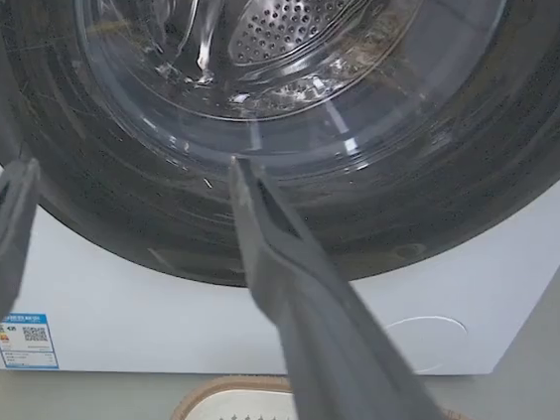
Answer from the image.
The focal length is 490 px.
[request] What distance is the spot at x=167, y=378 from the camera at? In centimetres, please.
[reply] 62.8 centimetres.
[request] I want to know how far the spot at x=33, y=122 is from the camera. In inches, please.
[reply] 13.2 inches.
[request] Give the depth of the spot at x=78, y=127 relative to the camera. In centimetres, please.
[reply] 35.8 centimetres.
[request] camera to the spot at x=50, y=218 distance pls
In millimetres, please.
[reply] 424 millimetres.
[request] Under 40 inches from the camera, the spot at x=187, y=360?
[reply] Yes.
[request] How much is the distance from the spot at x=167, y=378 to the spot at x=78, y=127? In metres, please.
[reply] 0.388 metres.
